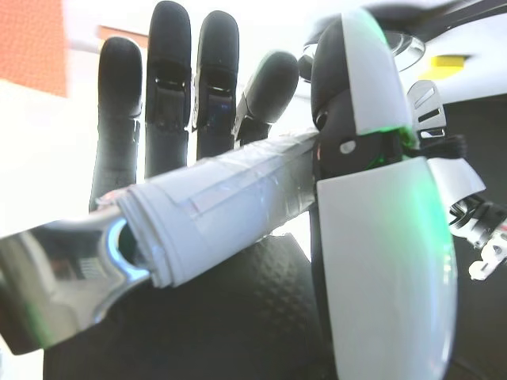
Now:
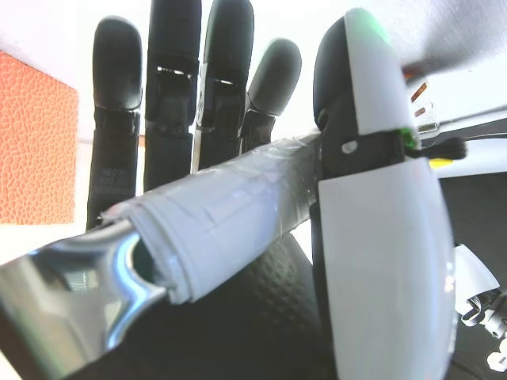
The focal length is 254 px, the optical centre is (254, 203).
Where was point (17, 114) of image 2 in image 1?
out of view
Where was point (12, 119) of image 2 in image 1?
out of view
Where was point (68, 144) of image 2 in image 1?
[56, 16]
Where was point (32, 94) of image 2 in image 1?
out of view
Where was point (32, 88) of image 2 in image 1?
out of view
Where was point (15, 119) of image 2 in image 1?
out of view
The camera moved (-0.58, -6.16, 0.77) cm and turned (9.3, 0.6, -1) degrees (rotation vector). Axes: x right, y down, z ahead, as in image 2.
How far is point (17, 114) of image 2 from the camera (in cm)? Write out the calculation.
Same point in image 1: out of view, so can't triangulate
Depth ~ 13.8 cm
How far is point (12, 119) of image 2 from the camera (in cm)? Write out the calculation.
Same point in image 1: out of view, so can't triangulate
Depth ~ 13.5 cm
